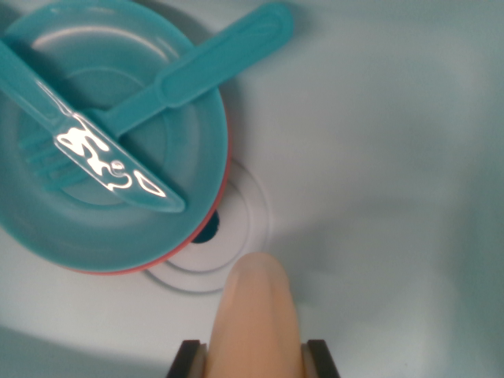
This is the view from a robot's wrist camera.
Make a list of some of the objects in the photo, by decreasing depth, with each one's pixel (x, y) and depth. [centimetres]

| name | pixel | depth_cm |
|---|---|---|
| teal plate | [98, 54] | 17.5 |
| teal plastic knife | [75, 135] | 17.4 |
| teal plastic fork | [266, 29] | 15.9 |

